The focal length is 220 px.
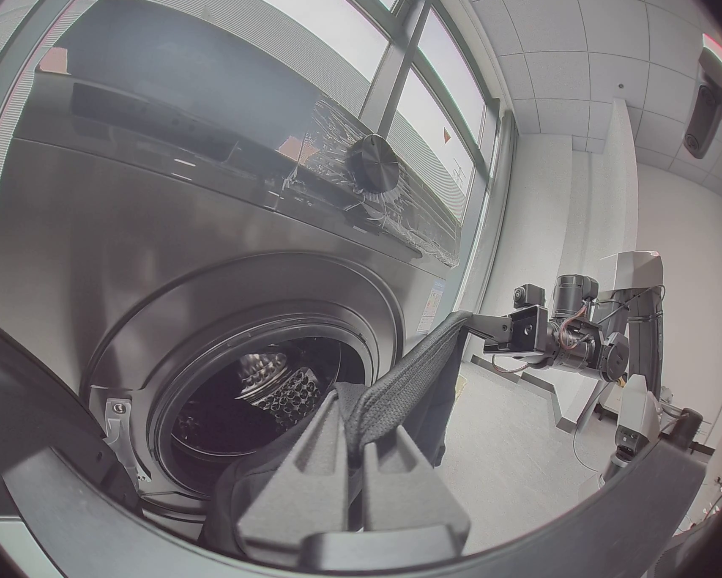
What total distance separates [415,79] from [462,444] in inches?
82.78

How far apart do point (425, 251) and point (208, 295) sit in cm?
29.1

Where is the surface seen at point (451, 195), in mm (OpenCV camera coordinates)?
(769, -777, 1680)

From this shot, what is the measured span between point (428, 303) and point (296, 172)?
33.0cm

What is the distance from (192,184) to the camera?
0.11 m

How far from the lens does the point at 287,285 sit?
0.20 meters

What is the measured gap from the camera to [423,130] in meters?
1.20

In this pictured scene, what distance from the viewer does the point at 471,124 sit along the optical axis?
63.17 inches

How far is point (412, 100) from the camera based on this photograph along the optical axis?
1043 mm

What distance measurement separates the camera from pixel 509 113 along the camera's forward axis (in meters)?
1.80

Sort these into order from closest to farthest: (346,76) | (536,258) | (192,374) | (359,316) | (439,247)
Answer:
(192,374)
(359,316)
(439,247)
(346,76)
(536,258)

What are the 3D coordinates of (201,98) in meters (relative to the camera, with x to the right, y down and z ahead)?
(-0.100, -0.119, 0.087)

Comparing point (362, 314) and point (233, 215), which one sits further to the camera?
point (362, 314)

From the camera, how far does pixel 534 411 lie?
145.0cm

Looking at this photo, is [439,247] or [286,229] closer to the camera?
[286,229]

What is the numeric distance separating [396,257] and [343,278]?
85 millimetres

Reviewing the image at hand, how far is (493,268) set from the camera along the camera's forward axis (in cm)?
209.2

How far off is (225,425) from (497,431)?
147.0 cm

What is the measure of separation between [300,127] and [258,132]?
0.04 metres

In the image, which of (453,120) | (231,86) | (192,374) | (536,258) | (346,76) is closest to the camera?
(231,86)

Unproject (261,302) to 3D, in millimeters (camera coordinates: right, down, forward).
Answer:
(-89, 13, 185)

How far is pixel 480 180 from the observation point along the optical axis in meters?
1.90

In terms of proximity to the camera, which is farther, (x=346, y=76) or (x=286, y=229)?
(x=346, y=76)
